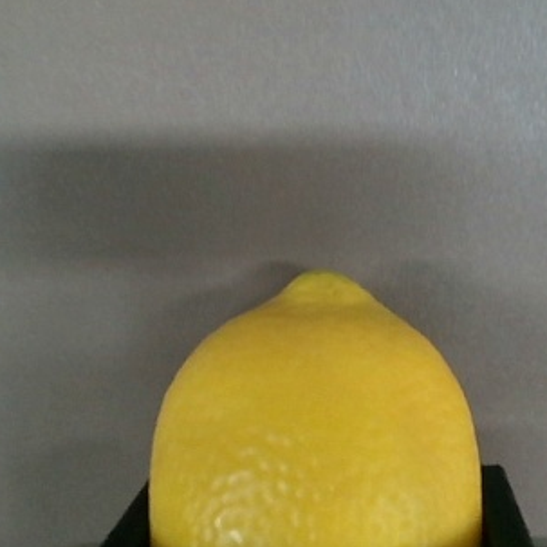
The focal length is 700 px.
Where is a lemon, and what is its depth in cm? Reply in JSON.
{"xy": [316, 504], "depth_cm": 10.9}
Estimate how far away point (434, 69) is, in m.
0.156
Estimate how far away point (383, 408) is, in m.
0.119
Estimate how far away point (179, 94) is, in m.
0.156
